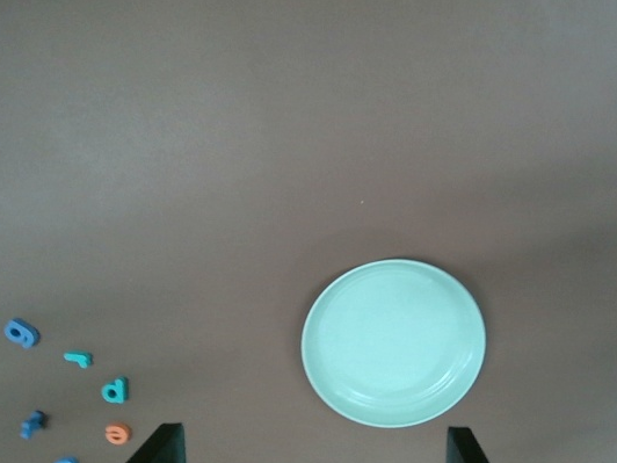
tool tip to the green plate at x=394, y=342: 13.6 inches
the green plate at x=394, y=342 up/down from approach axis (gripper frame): 2.3 inches down
